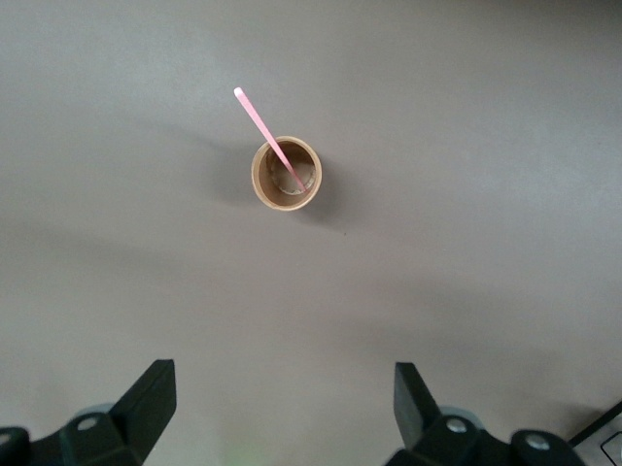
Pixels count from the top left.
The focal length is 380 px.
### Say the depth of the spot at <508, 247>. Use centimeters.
The camera is 56.0cm from the spot at <508, 247>.

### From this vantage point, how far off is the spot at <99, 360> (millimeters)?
Looks like 616mm.

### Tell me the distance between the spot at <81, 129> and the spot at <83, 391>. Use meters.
I'd say 0.430m.

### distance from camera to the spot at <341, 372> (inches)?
Somewhere near 23.9in.

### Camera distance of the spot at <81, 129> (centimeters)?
The depth is 54.5cm.

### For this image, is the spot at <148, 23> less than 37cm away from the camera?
no

